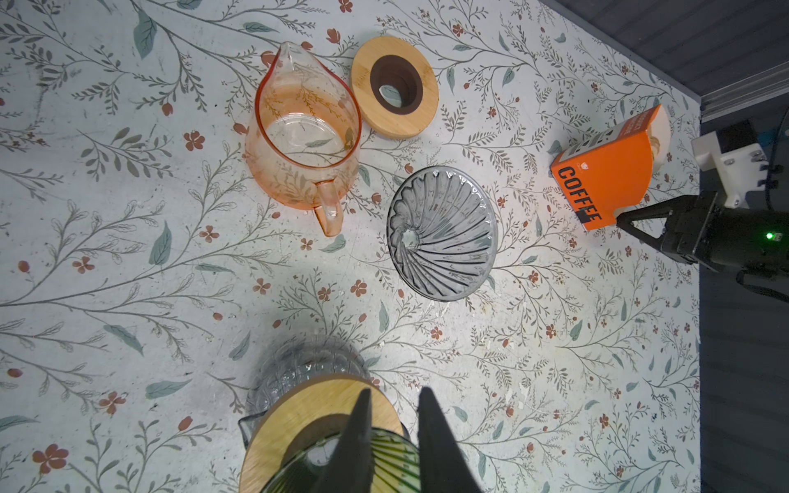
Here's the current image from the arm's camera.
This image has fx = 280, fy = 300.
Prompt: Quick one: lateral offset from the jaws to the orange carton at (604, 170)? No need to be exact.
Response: right by 0.27 m

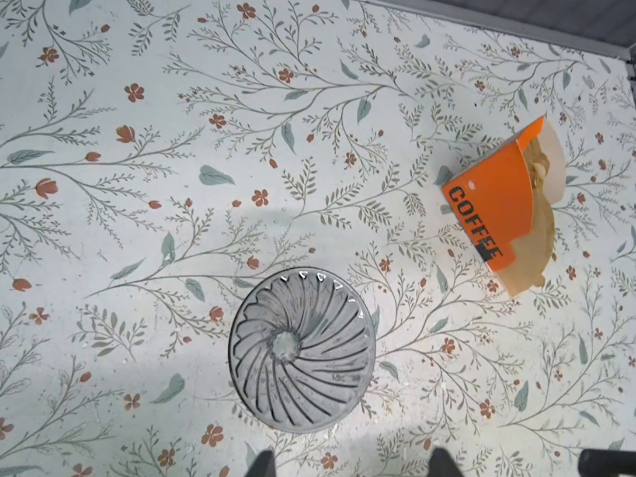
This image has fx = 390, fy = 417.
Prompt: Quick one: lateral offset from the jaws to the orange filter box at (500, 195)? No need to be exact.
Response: right by 0.16 m

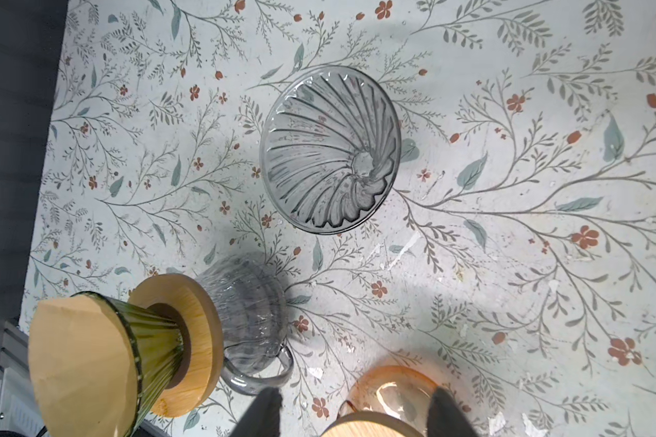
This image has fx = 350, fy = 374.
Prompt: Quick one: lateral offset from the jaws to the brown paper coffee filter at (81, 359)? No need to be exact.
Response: left by 0.16 m

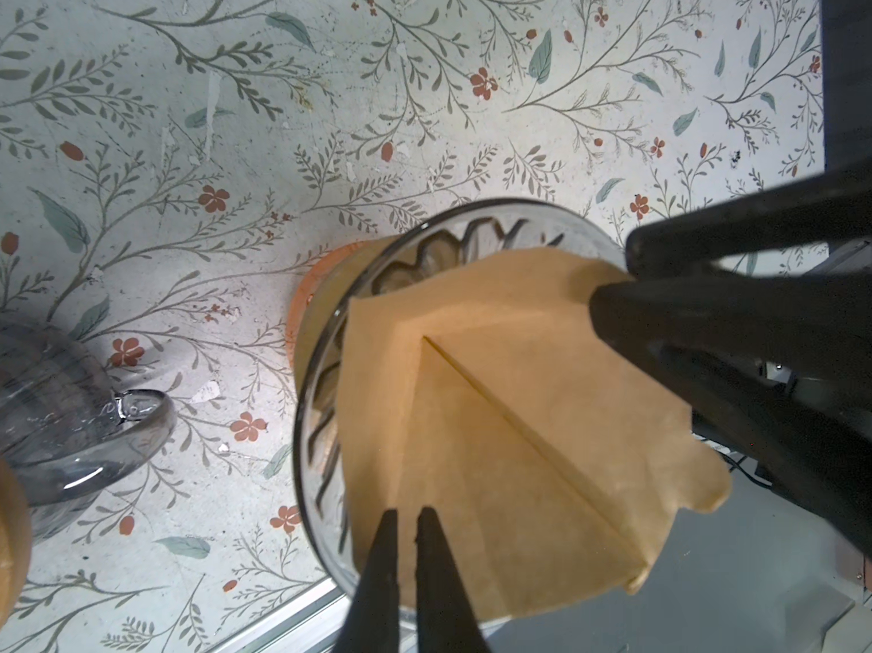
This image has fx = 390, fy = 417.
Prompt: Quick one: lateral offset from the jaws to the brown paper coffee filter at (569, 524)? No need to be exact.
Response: right by 0.05 m

